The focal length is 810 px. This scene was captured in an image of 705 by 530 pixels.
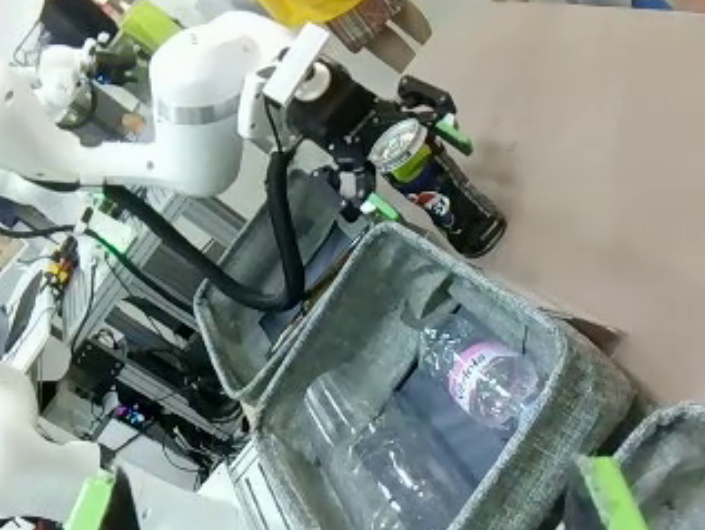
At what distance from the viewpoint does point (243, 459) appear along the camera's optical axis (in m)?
1.136

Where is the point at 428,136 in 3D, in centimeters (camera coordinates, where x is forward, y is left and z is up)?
(70.2, -6.7, 11.2)

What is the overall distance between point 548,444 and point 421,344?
0.844ft

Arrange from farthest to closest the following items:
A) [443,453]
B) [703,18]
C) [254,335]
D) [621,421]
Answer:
[254,335], [703,18], [443,453], [621,421]

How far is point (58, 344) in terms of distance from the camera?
2362 mm

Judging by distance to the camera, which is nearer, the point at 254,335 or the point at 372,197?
the point at 372,197

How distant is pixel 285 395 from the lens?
2.292ft

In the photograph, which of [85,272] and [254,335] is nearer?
[254,335]

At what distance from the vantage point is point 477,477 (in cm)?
55.3

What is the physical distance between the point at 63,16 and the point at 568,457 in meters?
4.536

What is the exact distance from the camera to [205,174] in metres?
0.851

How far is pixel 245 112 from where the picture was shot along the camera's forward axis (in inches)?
31.09

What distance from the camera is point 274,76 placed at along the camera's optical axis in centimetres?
72.5

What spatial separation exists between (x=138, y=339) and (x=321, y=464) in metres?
2.009

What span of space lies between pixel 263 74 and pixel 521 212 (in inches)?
10.92

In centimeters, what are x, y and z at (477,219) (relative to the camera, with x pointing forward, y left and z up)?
(71.5, -11.1, 4.1)

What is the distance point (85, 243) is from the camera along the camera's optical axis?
97.43 inches

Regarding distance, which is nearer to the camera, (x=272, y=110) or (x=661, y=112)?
(x=661, y=112)

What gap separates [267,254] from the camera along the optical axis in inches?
38.90

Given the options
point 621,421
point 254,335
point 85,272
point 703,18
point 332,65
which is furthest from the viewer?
point 85,272

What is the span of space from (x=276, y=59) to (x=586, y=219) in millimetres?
333

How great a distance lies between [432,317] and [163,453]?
2145mm

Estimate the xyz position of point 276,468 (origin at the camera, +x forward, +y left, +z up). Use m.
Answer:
(0.637, 0.061, -0.164)
